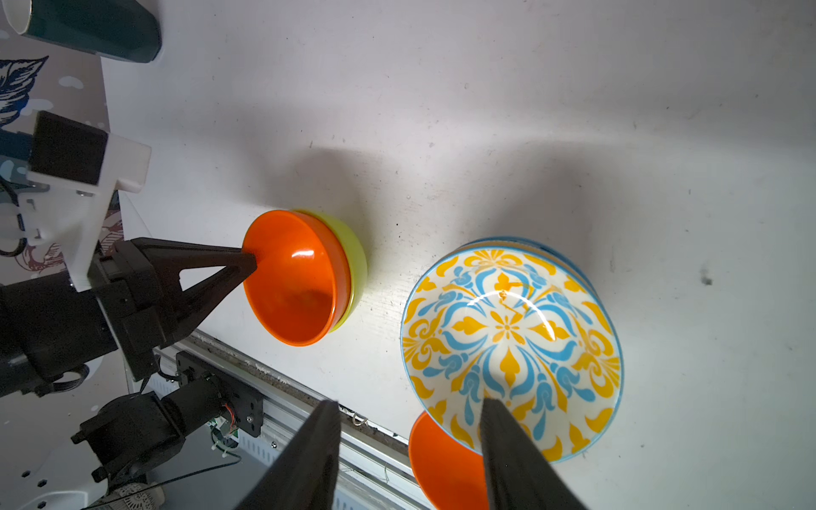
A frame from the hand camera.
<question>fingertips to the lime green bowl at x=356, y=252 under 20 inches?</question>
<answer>Yes</answer>
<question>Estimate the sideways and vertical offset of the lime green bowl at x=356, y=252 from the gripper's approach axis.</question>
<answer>Left by 1.9 inches, then down by 1.1 inches</answer>
